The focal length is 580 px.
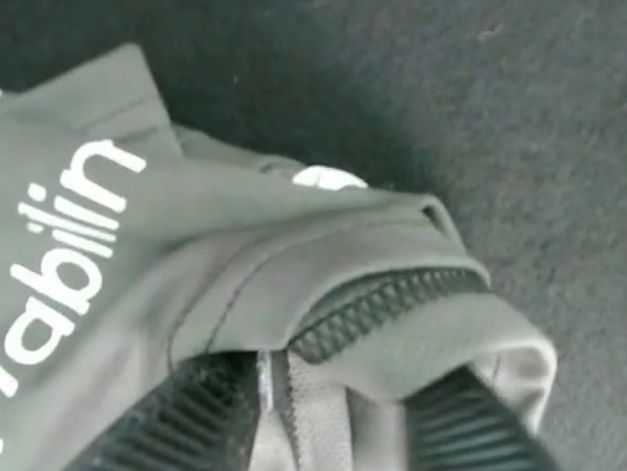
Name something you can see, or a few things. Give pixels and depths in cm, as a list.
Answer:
- shirt (90, 238): 13.6 cm

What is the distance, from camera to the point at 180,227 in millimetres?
133

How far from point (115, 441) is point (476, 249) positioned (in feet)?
0.330

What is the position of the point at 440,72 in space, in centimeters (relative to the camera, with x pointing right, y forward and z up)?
(3.1, 14.2, 3.9)

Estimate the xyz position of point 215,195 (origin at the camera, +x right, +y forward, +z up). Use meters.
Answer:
(-0.022, 0.131, 0.009)

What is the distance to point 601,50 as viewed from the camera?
0.462 ft

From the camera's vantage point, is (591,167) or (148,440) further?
(591,167)

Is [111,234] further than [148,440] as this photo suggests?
Yes

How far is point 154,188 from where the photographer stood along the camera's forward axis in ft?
0.433

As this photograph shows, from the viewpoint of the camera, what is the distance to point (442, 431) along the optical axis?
93 mm

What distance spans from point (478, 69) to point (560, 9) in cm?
2.3

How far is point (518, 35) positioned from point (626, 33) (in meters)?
0.026

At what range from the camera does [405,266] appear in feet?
0.366

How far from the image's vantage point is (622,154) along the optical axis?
0.482 feet

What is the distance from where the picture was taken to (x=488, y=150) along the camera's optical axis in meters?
0.147

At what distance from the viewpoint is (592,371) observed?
6.40 inches
